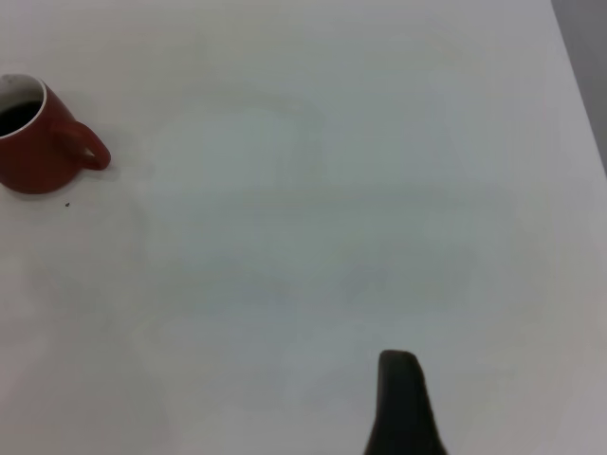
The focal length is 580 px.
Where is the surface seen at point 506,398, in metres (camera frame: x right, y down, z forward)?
(0.167, 0.133, 0.466)

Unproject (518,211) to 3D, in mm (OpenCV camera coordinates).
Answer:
(209, -20, 552)

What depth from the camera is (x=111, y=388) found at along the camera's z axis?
18.78 inches

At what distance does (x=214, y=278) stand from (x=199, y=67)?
267 mm

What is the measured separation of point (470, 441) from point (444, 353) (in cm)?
7.1

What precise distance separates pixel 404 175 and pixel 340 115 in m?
0.101

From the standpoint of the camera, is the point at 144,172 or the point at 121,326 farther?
the point at 144,172

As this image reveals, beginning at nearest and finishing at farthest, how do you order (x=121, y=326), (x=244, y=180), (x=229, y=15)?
(x=121, y=326), (x=244, y=180), (x=229, y=15)

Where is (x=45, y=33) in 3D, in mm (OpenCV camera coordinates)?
(-299, -236, 690)

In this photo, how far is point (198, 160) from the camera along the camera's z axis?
591 mm

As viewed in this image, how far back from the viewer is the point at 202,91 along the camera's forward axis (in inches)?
25.16

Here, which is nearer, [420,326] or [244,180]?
[420,326]

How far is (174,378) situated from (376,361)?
167 millimetres

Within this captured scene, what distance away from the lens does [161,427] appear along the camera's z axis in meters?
0.461

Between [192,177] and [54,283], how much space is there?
0.532 feet

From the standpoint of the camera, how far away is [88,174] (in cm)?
58.5

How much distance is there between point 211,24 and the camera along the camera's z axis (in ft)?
2.272

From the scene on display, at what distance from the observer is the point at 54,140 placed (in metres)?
0.528

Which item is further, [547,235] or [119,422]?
[547,235]

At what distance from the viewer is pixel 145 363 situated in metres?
0.487

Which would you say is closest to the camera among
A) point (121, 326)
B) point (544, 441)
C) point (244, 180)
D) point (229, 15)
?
point (544, 441)

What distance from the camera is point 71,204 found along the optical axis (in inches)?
22.36

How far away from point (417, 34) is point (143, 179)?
14.02 inches
